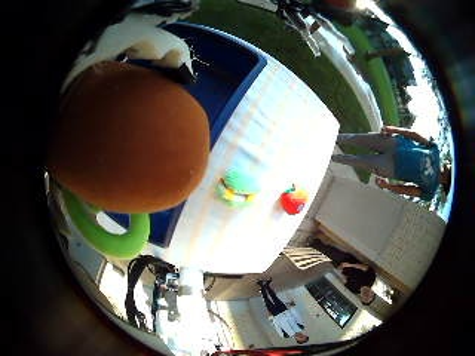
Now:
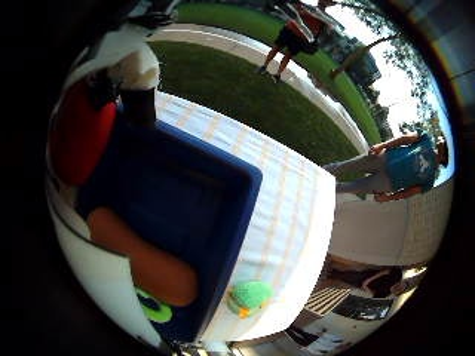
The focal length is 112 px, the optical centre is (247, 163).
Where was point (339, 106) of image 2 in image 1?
[367, 88]
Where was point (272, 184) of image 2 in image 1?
[276, 94]
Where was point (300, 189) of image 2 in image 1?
[302, 110]
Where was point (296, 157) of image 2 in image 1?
[303, 86]
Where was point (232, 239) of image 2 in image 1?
[237, 85]
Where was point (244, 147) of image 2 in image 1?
hidden
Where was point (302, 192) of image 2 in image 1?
[303, 113]
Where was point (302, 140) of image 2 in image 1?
hidden
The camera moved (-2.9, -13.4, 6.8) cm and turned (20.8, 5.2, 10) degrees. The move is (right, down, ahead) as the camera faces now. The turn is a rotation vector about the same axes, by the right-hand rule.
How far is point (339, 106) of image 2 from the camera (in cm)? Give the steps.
Same point in image 1: (367, 88)
Lens distortion: too large to triangulate
Depth by eye ≈ 262.4 cm
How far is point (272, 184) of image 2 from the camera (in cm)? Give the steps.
Same point in image 1: (276, 94)
Lens distortion: too large to triangulate
Depth by eye ≈ 25.1 cm
